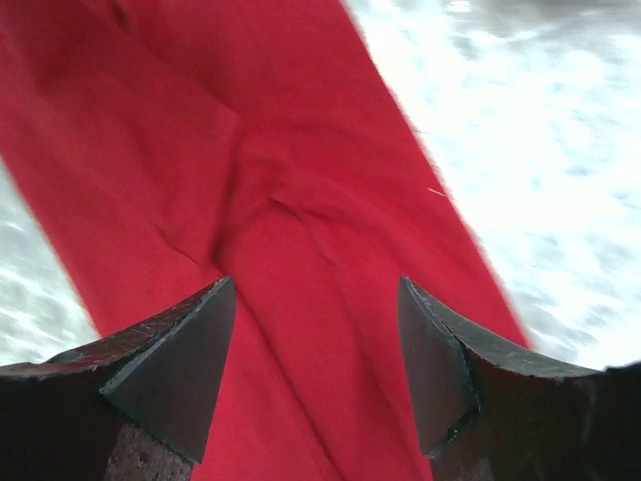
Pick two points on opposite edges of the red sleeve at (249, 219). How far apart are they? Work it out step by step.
Actual size: about 26.6 cm
Opposite edges: (89, 310), (409, 130)
Size in the image = sqrt((409 - 89)^2 + (310 - 130)^2) = 367 px
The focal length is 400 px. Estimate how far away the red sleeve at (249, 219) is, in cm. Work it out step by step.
Depth = focal length * actual size / size in the image = 400 * 26.6 / 367 = 29.0 cm
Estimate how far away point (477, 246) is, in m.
0.267
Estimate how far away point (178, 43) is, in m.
0.276
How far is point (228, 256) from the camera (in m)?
0.281
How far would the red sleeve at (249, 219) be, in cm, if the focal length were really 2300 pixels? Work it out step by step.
Depth = focal length * actual size / size in the image = 2300 * 26.6 / 367 = 166.7 cm
